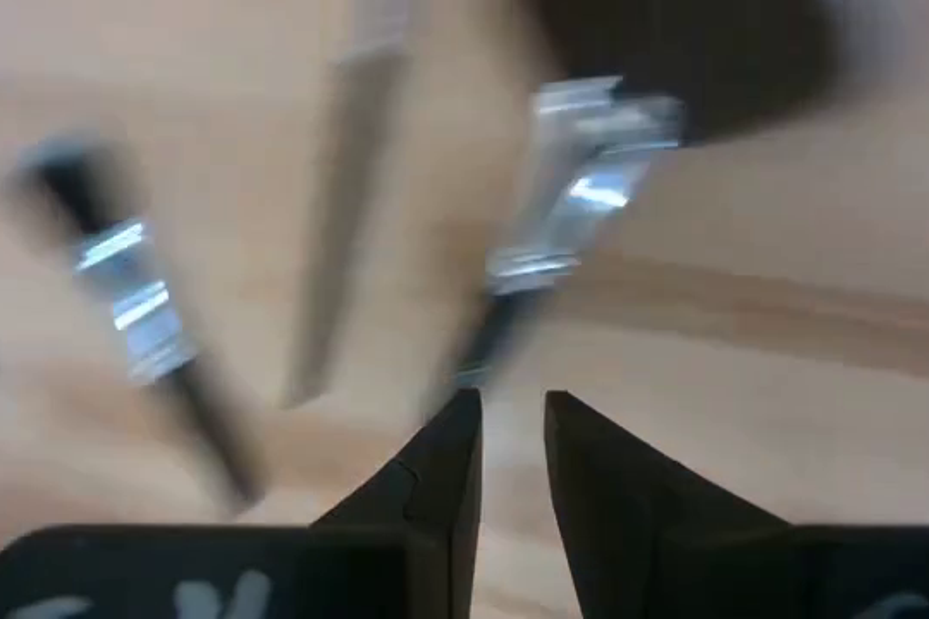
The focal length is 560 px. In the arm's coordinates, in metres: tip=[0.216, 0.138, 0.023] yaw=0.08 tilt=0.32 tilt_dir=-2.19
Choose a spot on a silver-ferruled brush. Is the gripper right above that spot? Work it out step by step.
Silver-ferruled brush: at (570, 189)
Spot straight below the gripper: (534, 297)
Gap right in the picture ≈ 0.005 m
Gap up in the picture ≈ 0.029 m
Picture right, in the arm's axes = (cos(yaw), sin(yaw)) = (cos(0.08), sin(0.08)) = (0.997, 0.080)
Picture up, in the arm's axes = (-sin(yaw), cos(yaw)) = (-0.080, 0.997)
Move = gap right × picture right + gap up × picture up = 0.005 × (0.997, 0.080) + 0.029 × (-0.080, 0.997) = (0.003, 0.029) m
Goal = tip + move = (0.216, 0.138) + (0.003, 0.029) = (0.219, 0.167) m
Distance to move = √(0.003² + 0.029²) = 0.029 m
Lined up (within 0.02 m)? 0.029 ≥ 0.02, so no
